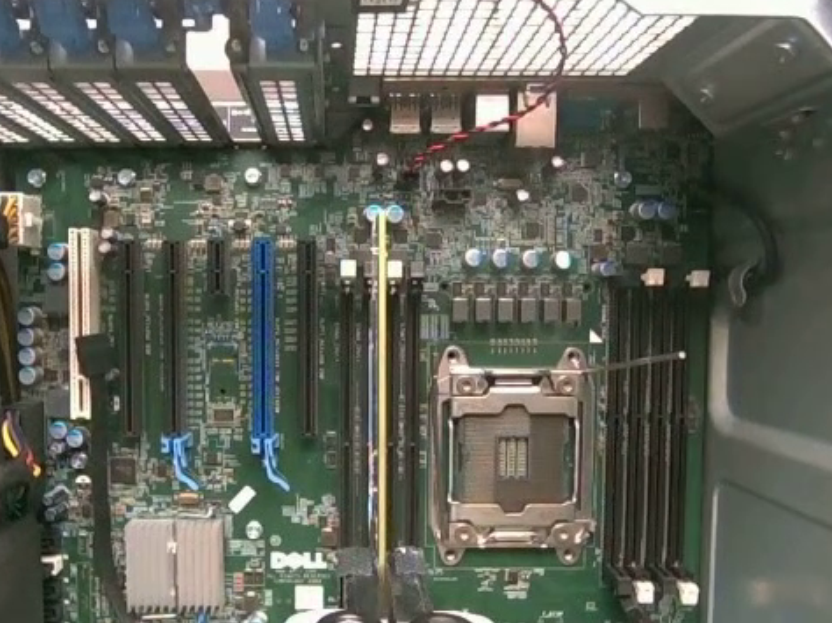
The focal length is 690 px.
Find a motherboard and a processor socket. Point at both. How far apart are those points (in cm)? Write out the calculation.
Motherboard: pixel (536, 285), depth: about 32.0 cm
Processor socket: pixel (513, 429), depth: about 32.0 cm
Difference across the image: about 6.7 cm
Depth difference = 32.0 - 32.0 = 0.0 cm
Distance = sqrt(difference across the image^2 + depth difference^2) = sqrt(6.7^2 + 0.0^2) = 6.7 cm
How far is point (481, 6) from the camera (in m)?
0.21
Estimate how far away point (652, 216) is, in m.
0.31
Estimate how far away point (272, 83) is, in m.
0.23
